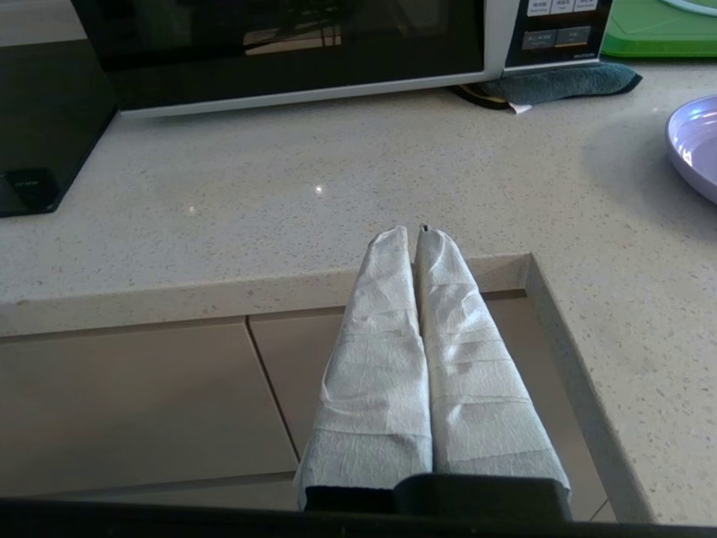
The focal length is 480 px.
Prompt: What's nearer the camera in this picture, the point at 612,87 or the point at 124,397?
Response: the point at 124,397

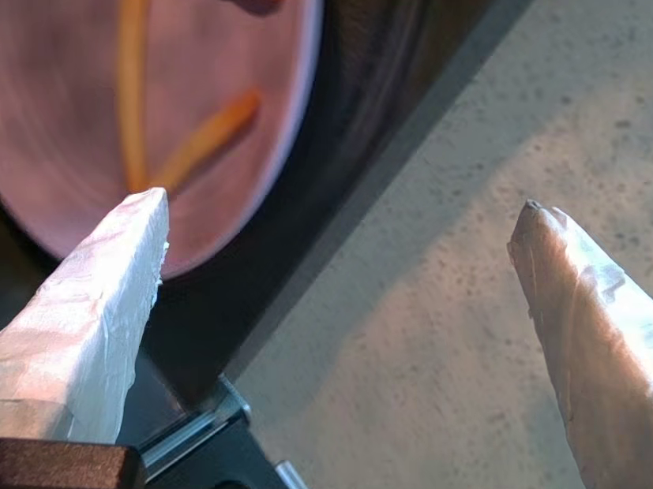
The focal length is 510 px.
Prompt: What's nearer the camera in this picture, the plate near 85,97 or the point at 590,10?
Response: the point at 590,10

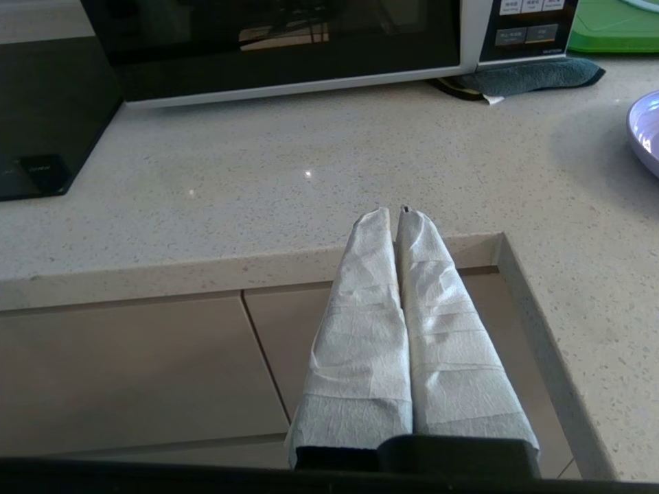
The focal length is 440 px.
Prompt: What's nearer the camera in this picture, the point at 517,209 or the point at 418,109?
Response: the point at 517,209

